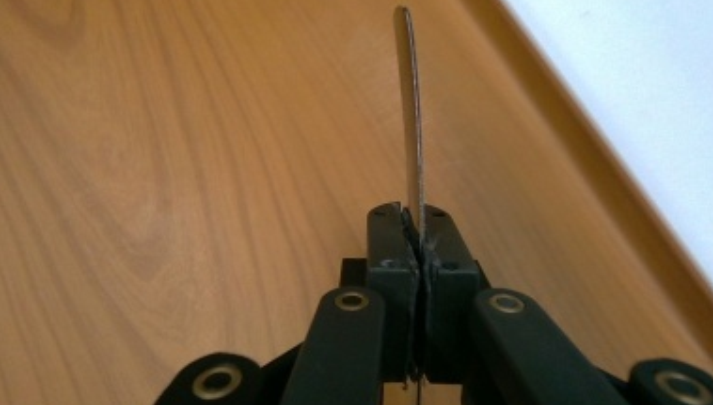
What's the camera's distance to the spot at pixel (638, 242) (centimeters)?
Maybe 12.8 centimeters.
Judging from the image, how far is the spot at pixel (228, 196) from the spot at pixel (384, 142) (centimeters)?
approx 5.5 centimeters
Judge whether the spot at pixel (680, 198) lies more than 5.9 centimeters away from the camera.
yes
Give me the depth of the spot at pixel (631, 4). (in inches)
The camera is 6.4 inches from the spot at pixel (631, 4).
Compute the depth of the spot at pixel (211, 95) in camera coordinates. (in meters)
Around 0.146 meters.
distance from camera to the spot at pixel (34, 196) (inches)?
I'd say 5.4 inches.
